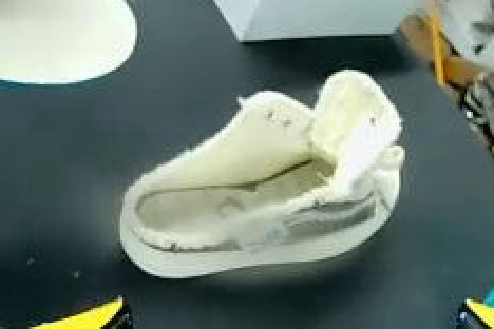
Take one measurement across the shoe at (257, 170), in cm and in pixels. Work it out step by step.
True size ≈ 13.6 cm
Endpoints: (241, 101), (280, 263)
Size in the image = √((280 - 241)² + (263 - 101)²) = 167 px
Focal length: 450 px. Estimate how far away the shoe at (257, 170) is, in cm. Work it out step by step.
Depth = focal length × true size / size in the image = 450 × 13.6 / 167 = 36.6 cm
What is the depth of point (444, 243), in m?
0.475
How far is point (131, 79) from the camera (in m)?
0.409
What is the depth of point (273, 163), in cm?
36.8
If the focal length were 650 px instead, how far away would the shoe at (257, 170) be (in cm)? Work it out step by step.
Depth = focal length × true size / size in the image = 650 × 13.6 / 167 = 52.9 cm
